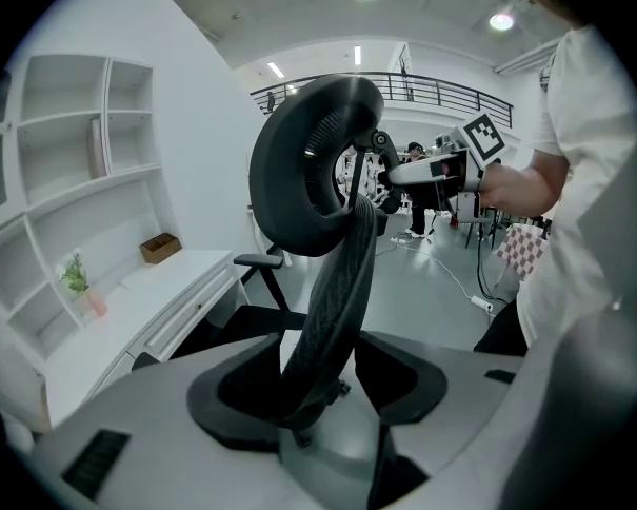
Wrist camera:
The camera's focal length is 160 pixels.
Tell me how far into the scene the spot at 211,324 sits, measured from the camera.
Its depth is about 1.21 meters.
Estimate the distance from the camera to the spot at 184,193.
Around 0.82 meters.
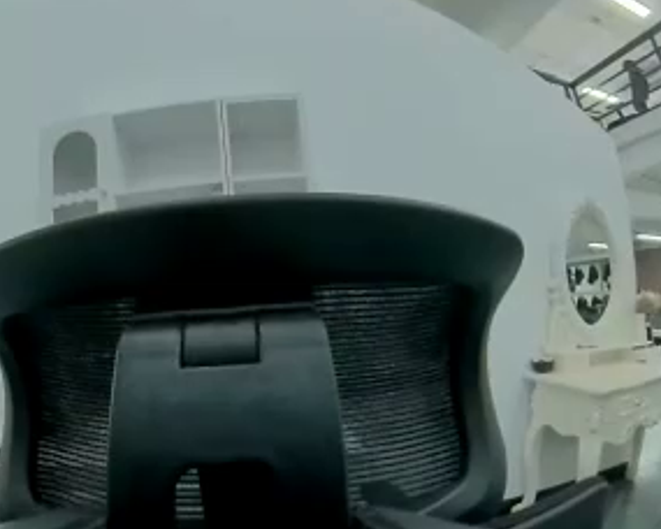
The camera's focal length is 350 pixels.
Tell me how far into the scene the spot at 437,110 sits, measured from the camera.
Its depth is about 1.61 meters.
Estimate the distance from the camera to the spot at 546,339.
Around 1.72 meters.
